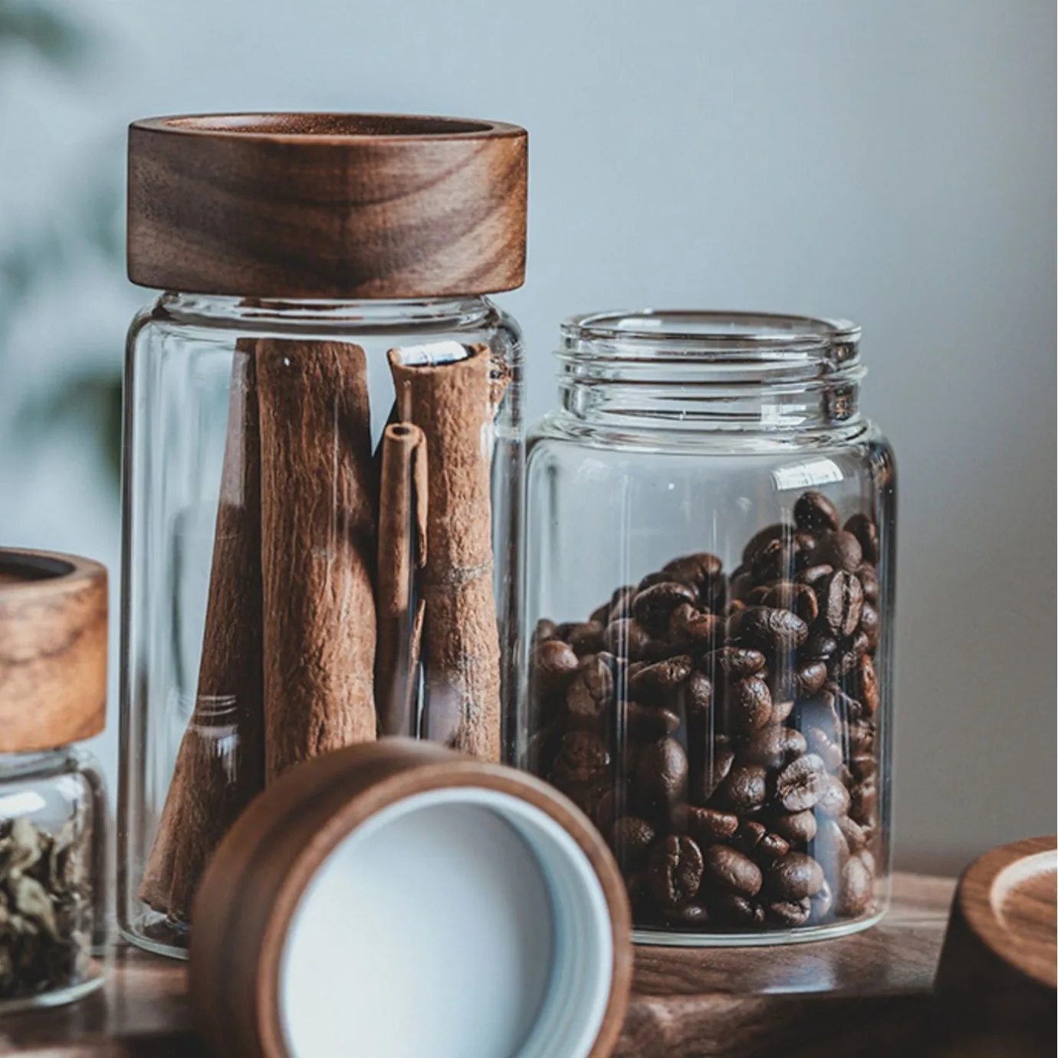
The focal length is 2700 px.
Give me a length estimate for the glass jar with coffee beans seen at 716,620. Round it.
0.11 metres
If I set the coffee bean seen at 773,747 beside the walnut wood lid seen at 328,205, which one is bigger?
The walnut wood lid
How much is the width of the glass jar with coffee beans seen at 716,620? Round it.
0.06 metres
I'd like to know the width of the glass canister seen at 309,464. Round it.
0.06 metres
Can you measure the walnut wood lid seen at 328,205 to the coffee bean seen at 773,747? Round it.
0.12 metres
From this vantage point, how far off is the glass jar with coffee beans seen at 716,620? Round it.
0.45 metres
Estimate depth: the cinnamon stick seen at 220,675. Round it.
0.44 metres
